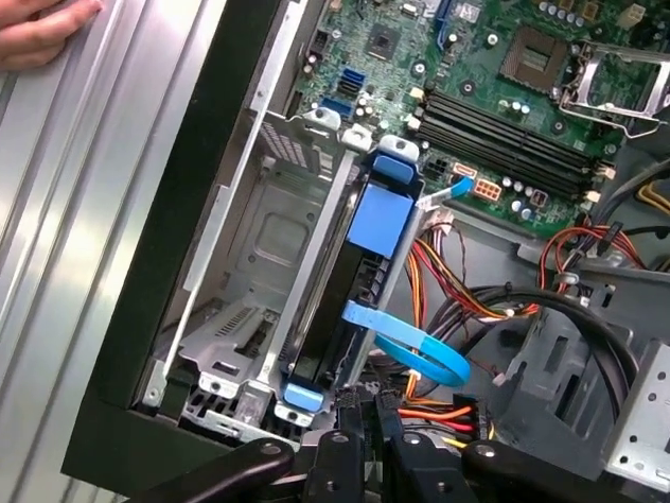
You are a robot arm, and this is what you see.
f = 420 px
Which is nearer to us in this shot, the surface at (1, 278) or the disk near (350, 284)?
the disk near (350, 284)
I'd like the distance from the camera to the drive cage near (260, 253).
roughly 335 mm
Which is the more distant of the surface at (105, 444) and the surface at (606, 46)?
the surface at (606, 46)
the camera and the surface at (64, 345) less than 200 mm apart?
no
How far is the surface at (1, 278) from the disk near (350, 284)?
roughly 313 mm
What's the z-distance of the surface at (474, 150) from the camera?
roughly 313 mm
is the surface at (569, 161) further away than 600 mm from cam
no
